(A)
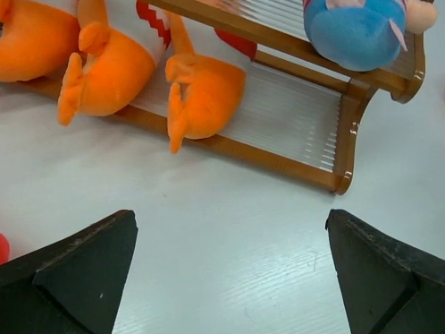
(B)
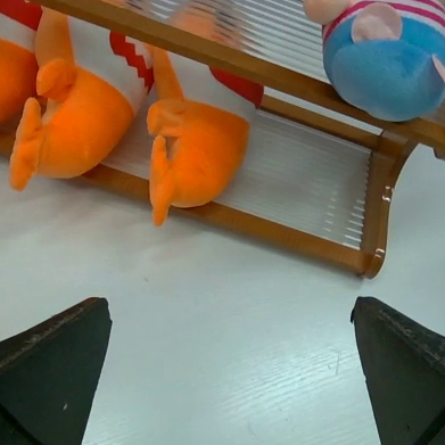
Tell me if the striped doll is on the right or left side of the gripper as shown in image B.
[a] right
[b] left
[a]

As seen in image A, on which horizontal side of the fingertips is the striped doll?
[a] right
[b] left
[a]

